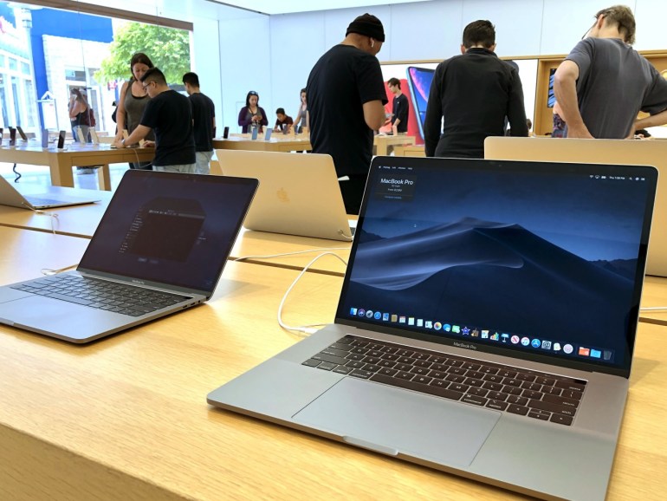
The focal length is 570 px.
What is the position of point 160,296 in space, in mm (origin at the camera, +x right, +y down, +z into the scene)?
(-294, 77, 978)

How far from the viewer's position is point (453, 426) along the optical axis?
0.55m

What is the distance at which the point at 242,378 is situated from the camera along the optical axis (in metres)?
0.67

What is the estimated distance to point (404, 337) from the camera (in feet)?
2.51

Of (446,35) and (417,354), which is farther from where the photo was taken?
(446,35)

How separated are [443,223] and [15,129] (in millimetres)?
5255

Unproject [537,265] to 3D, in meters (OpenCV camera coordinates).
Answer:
(0.26, 0.02, 0.73)

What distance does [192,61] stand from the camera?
10703mm

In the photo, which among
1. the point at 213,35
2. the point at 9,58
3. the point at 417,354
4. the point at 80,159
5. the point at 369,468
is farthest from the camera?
the point at 213,35

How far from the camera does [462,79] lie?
2.45m

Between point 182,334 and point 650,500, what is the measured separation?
0.63 meters

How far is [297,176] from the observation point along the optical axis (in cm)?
138

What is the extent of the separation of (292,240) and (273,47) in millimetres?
9741

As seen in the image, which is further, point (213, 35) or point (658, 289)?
point (213, 35)

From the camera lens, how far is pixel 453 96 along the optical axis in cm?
248

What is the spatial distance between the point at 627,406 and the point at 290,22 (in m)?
10.5

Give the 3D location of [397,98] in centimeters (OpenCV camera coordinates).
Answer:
(80, -191, 721)

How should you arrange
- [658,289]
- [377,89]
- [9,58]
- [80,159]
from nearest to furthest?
[658,289]
[377,89]
[80,159]
[9,58]

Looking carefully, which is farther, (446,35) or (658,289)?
(446,35)

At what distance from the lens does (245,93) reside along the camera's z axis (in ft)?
35.8

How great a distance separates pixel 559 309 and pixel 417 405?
23 cm

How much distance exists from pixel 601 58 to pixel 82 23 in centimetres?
806

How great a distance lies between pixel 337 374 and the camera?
0.67 m
